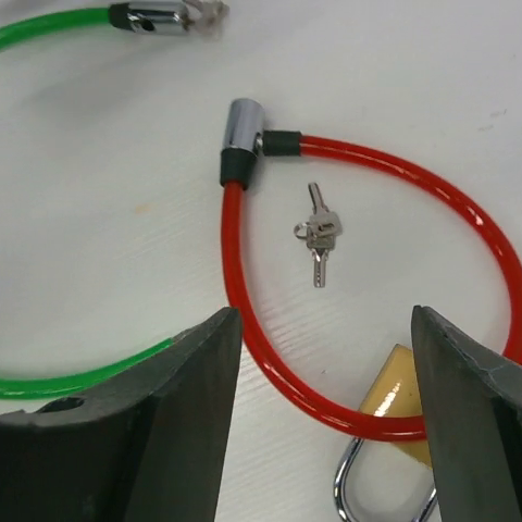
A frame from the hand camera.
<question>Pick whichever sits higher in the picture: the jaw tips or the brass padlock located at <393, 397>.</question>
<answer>the jaw tips</answer>
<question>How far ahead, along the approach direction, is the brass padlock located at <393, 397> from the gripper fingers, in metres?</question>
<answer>0.026</answer>
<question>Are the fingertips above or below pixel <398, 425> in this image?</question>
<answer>above</answer>
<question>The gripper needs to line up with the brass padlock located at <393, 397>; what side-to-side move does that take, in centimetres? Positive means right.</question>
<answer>3.6</answer>
